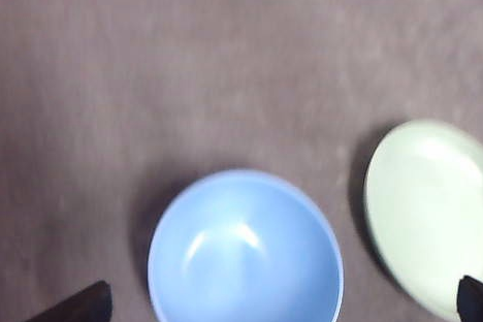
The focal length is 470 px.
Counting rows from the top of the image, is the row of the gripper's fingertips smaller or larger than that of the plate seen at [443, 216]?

Larger

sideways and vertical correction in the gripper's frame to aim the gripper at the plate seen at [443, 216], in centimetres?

15.5 centimetres to the right, 12.7 centimetres down

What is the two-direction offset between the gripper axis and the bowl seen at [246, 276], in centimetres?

3.2 centimetres to the left, 12.6 centimetres down

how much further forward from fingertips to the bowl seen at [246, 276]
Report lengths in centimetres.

About 20.8 centimetres

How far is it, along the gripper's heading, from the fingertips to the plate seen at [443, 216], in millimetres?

About 320 millimetres

